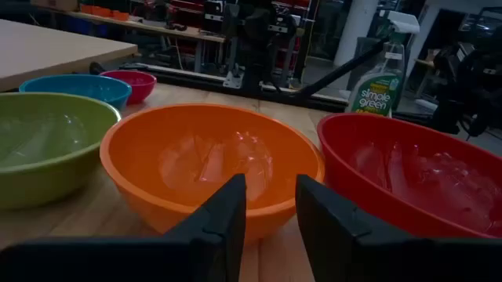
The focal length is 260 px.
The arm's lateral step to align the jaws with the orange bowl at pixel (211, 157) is 0.068 m to the left.
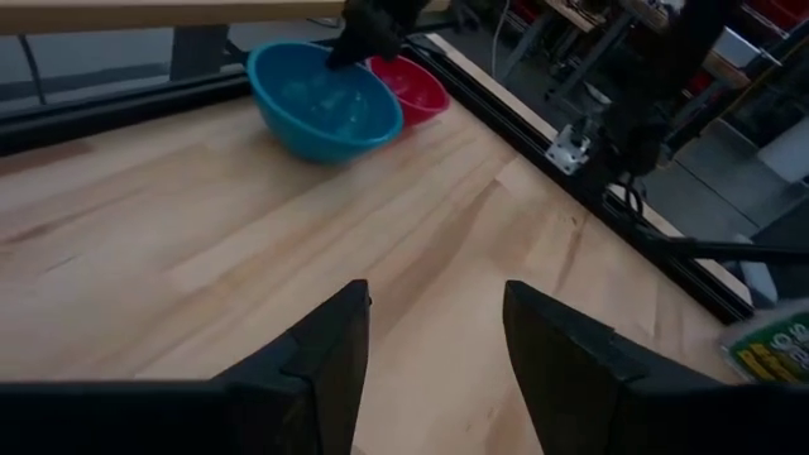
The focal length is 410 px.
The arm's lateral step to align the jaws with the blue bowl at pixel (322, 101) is 0.104 m to the left.
